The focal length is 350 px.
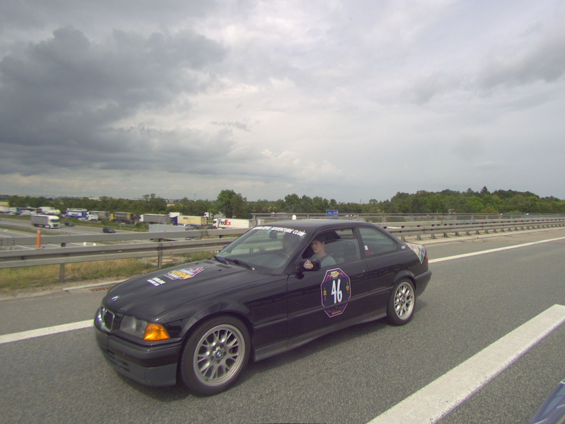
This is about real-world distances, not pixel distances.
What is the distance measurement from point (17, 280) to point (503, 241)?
17.7 metres

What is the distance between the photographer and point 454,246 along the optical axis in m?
13.6

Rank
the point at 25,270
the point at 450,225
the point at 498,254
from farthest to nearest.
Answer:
1. the point at 450,225
2. the point at 498,254
3. the point at 25,270

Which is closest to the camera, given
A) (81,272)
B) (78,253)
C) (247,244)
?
(247,244)

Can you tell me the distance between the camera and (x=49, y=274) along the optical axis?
762cm

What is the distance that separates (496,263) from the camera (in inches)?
370

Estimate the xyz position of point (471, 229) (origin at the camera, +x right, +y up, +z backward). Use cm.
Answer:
(1176, -106, -2152)

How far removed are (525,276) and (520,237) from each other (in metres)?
12.3

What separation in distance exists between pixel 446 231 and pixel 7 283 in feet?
57.3

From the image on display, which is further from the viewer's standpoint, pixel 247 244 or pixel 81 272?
pixel 81 272

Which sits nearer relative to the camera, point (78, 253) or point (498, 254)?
point (78, 253)

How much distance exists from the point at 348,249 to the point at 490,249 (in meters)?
9.98

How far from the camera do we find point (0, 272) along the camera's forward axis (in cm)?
767

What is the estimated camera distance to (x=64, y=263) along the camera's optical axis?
23.8ft

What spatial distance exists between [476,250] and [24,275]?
13.3 metres

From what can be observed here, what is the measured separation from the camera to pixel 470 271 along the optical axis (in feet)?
26.9

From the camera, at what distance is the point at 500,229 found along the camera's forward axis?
22.3 m

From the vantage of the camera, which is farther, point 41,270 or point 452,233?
point 452,233

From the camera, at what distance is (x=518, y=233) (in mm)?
20980

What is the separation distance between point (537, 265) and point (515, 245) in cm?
585

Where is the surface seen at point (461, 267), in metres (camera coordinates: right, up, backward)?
(4.52, -1.35, -8.75)

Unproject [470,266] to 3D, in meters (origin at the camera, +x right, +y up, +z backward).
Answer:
(4.87, -1.36, -8.98)

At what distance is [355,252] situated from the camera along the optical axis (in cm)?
517
